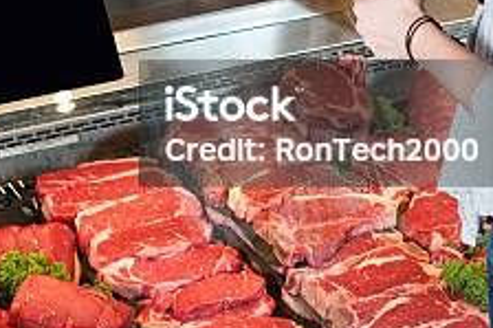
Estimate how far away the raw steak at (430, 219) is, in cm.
264.3
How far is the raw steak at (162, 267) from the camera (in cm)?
252.9
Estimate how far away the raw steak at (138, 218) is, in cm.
257.2
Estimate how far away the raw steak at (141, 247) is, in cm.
255.1
